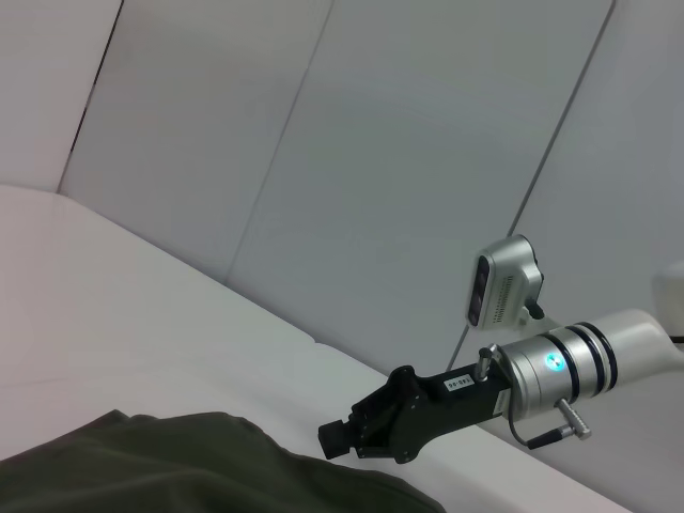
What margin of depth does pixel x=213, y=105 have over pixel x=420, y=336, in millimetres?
162 mm
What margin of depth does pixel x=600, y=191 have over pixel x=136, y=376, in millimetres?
218 mm
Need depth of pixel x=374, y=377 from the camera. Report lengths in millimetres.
896 mm
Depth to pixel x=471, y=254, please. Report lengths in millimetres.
885 mm
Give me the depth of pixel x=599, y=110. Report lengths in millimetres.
817 mm
